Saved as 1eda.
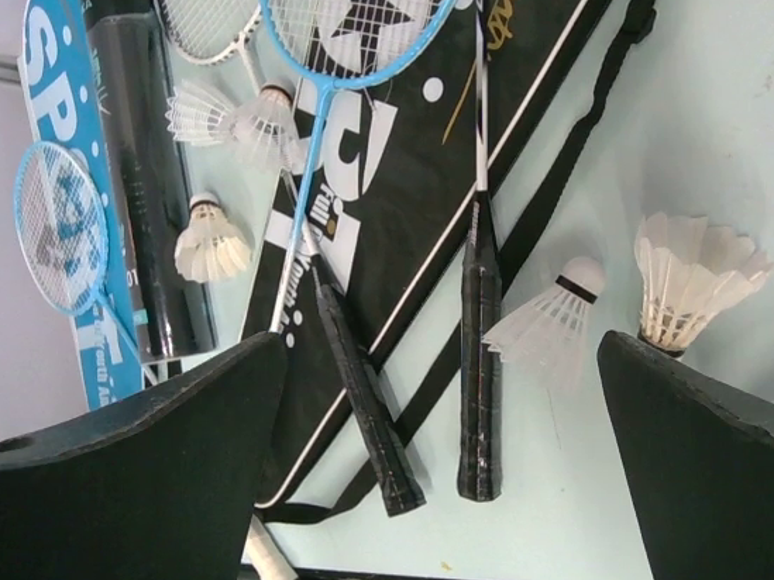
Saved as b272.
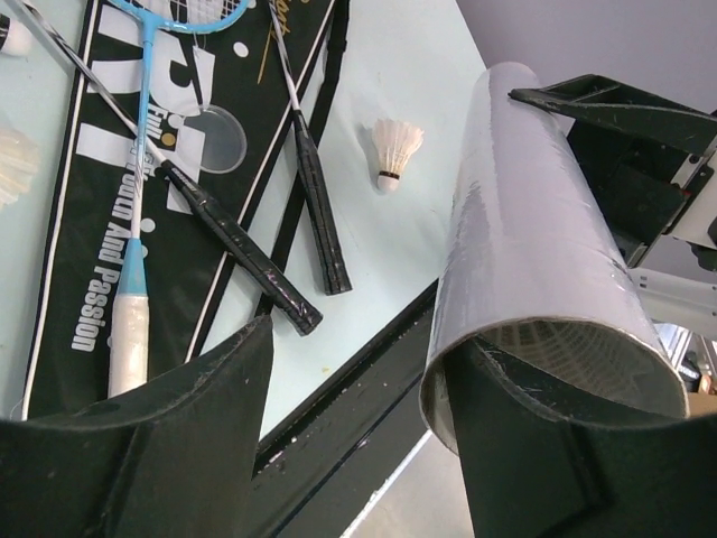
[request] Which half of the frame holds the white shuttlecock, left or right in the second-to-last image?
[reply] right
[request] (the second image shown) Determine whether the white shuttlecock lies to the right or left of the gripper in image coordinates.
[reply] left
